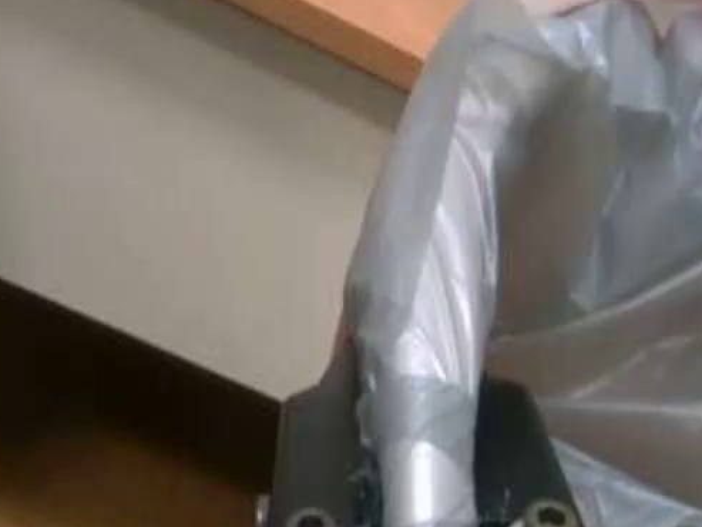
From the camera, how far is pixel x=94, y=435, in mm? Estimated at 640 millimeters.
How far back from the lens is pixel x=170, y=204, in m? The camera is 0.368 meters from pixel x=170, y=204.
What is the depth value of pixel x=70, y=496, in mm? 580 millimeters from the camera.
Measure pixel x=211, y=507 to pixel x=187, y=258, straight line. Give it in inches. Straight line: 12.2 inches.
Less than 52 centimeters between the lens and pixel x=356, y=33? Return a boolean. True
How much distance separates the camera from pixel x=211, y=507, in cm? 63.1 centimeters, roughly.
